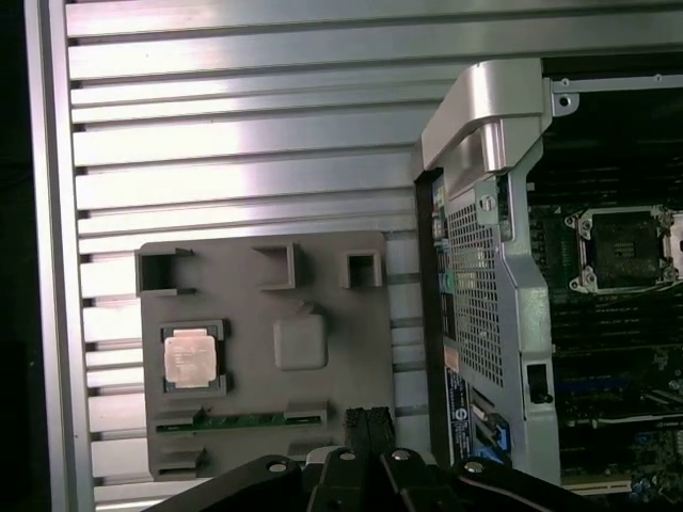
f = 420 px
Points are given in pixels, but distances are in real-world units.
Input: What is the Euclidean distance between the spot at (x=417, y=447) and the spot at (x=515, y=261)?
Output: 22.7 centimetres
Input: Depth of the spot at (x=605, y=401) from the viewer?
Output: 31.8 centimetres
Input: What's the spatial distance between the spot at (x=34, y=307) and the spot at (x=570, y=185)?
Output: 137.5 centimetres
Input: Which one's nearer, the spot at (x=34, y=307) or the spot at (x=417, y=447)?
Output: the spot at (x=417, y=447)
